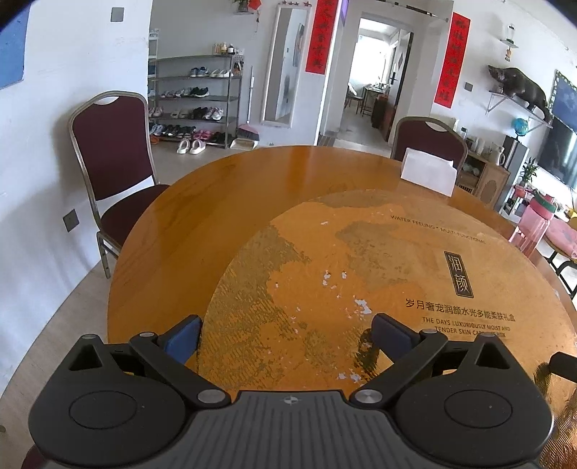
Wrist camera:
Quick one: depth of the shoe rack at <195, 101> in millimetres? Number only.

2634

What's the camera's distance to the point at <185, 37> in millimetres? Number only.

2186

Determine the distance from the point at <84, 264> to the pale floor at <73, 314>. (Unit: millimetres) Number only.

296

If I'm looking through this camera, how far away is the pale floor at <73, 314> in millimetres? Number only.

975

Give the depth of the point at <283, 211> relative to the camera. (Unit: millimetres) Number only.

466

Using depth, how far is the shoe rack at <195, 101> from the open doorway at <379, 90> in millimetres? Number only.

3315

